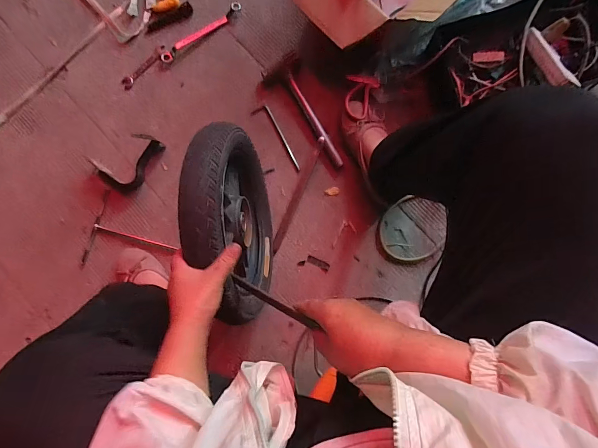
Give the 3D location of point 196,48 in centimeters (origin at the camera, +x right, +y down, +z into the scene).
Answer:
(-25.3, -43.3, 82.4)

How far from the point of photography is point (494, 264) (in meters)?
0.398

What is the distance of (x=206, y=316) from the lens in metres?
0.404

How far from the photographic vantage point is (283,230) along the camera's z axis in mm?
783

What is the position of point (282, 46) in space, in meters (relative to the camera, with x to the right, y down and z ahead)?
(-0.039, -0.414, 0.782)

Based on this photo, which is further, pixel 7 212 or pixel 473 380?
pixel 7 212

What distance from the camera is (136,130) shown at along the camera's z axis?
0.803 m

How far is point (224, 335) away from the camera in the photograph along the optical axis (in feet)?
2.531

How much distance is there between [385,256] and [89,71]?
2.774 ft

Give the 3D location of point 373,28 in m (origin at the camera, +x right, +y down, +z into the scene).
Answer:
(0.149, -0.393, 0.673)

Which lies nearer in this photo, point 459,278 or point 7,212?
point 459,278

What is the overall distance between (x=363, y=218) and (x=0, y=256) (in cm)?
86.4

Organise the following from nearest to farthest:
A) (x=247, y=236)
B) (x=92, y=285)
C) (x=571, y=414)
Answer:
(x=571, y=414)
(x=247, y=236)
(x=92, y=285)

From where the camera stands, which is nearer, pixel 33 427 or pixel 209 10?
pixel 33 427

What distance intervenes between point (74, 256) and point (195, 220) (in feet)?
1.754

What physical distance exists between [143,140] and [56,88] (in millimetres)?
276

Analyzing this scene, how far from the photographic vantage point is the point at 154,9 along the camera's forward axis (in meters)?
0.823

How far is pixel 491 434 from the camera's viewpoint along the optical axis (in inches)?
7.33

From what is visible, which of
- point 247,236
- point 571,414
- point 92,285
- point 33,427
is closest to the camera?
point 571,414

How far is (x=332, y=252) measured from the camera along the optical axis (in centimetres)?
78.0

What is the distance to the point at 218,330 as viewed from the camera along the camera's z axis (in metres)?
0.768

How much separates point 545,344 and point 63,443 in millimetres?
459

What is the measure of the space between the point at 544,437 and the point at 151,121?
874mm
